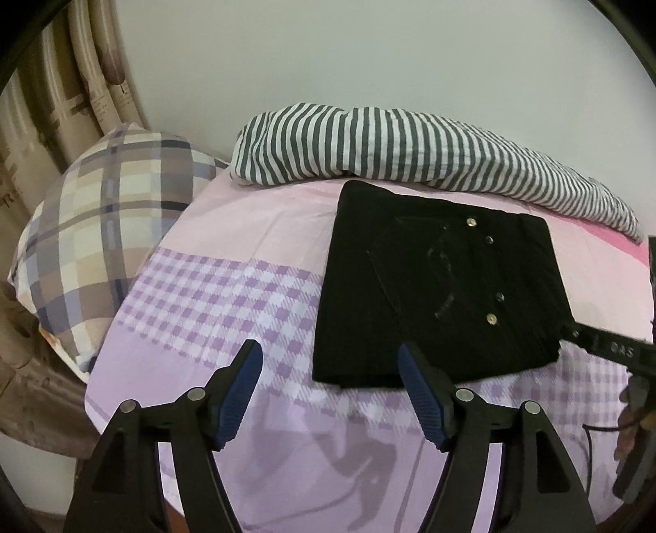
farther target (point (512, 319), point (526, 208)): point (526, 208)
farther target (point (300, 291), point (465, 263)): point (300, 291)
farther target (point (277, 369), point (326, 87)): point (326, 87)
